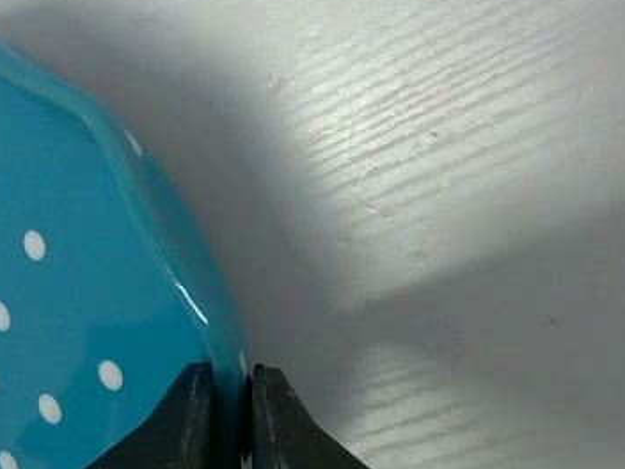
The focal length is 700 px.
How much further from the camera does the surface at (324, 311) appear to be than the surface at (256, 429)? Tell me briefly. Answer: Around 5 centimeters, I think.
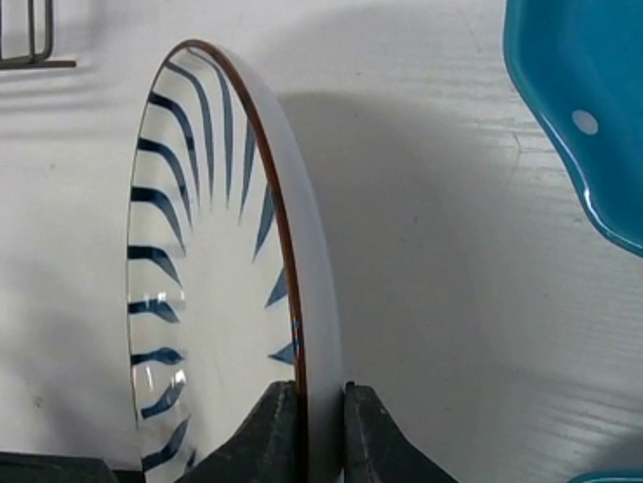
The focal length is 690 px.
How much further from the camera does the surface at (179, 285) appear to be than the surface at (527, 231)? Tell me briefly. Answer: Around 4 centimeters, I think.
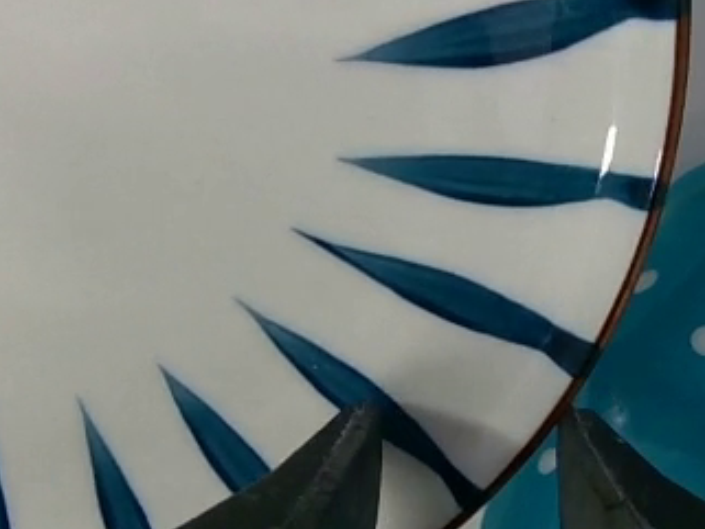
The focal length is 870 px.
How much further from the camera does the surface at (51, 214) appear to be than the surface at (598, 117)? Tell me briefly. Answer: Around 5 centimeters, I think.
